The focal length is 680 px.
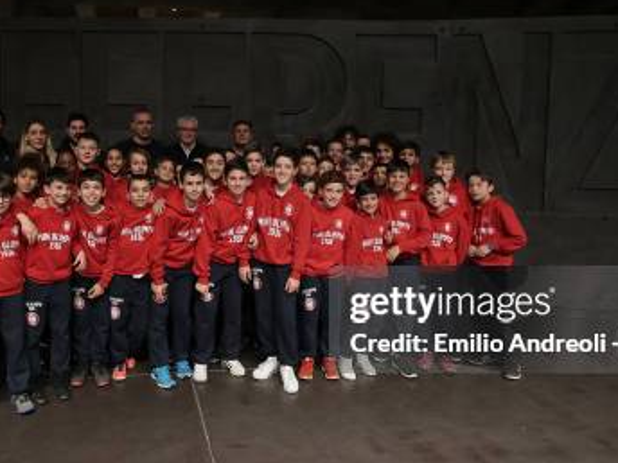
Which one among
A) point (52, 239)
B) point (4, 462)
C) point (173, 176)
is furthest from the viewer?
point (173, 176)

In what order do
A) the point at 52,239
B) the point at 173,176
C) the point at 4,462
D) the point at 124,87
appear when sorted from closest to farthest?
the point at 4,462 < the point at 52,239 < the point at 173,176 < the point at 124,87

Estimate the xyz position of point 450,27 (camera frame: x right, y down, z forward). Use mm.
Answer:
(1501, -2199, 7510)

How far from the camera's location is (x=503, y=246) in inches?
201

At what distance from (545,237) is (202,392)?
4546 mm

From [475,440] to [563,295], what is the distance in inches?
162

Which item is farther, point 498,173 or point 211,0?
point 211,0

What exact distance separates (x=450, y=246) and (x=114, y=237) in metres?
2.44

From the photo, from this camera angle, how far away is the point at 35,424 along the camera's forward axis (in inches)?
150

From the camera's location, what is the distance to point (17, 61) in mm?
7152

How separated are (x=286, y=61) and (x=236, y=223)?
3333 millimetres

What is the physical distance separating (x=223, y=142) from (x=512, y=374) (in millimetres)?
3970

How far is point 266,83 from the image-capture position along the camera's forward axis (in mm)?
7474

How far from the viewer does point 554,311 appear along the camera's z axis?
6.85 m

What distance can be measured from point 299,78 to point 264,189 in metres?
3.09

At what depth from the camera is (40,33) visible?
7176mm

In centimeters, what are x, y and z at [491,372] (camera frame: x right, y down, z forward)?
(133, 104, 518)

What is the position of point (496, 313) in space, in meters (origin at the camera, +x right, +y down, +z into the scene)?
(1.44, 0.63, 5.46)

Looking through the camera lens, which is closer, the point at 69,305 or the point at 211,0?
the point at 69,305

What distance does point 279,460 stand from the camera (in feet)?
11.6

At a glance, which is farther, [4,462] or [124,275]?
[124,275]

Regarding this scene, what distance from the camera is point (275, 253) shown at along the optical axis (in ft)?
15.4

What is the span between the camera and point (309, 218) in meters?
4.66
